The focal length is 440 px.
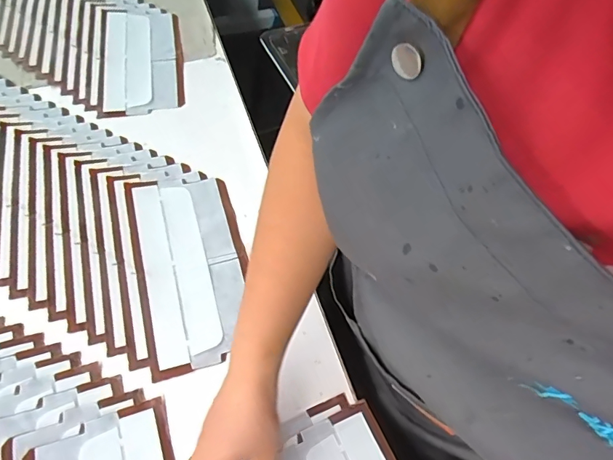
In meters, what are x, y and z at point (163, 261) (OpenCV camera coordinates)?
(-0.167, 0.037, 0.504)

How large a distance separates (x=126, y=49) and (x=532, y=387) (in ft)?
2.38

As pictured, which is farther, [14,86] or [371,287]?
[14,86]

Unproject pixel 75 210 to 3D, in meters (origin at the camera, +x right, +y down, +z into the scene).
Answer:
(-0.284, -0.024, 0.525)

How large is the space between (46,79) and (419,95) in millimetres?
674

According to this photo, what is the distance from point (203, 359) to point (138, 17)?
2.020 feet

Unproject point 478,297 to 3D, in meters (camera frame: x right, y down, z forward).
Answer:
(0.072, 0.028, 0.191)

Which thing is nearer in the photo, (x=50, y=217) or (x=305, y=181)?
(x=305, y=181)

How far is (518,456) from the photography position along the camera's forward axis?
21.6cm

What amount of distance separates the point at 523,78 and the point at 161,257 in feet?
1.41

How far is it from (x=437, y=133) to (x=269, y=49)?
116.2 cm

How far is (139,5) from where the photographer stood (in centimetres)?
77.3

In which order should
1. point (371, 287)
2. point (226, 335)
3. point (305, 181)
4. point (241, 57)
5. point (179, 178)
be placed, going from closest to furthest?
point (371, 287)
point (305, 181)
point (226, 335)
point (179, 178)
point (241, 57)

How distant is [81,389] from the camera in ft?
1.39

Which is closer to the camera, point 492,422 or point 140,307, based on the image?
point 492,422

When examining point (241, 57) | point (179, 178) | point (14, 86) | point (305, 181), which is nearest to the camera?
point (305, 181)

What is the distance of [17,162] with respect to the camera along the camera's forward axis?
21.60 inches

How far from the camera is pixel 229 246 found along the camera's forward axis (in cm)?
53.0

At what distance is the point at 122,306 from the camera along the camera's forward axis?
0.47 meters

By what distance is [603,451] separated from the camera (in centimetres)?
19.2

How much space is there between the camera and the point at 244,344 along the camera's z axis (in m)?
0.34

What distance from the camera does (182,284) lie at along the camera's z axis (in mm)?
494

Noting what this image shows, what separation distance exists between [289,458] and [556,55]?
385mm
